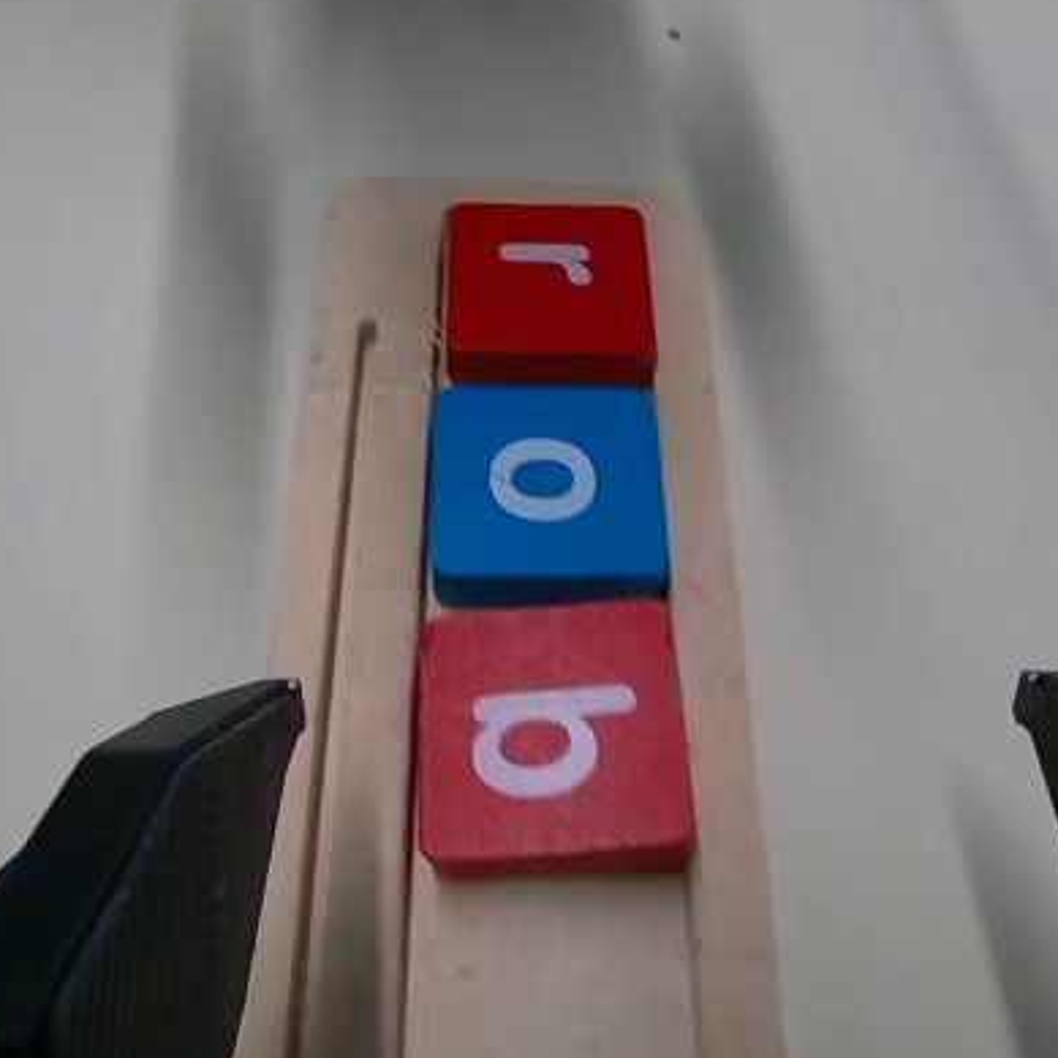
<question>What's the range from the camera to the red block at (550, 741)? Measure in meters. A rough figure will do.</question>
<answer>0.11 meters</answer>
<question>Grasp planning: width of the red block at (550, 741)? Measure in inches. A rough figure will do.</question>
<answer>1 inch</answer>
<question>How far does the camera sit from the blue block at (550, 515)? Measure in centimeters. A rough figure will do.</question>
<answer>13 centimeters</answer>
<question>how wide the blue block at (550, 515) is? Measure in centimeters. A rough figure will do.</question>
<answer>3 centimeters</answer>
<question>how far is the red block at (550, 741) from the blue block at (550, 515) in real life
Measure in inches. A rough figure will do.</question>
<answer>1 inch</answer>
